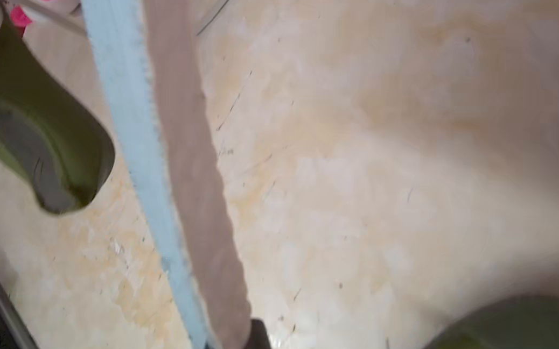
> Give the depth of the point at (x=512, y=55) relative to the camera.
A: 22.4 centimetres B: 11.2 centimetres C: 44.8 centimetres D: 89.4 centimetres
A
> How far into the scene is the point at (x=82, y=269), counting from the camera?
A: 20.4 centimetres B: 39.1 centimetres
B
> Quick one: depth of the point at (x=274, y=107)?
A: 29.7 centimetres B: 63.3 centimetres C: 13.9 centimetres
A
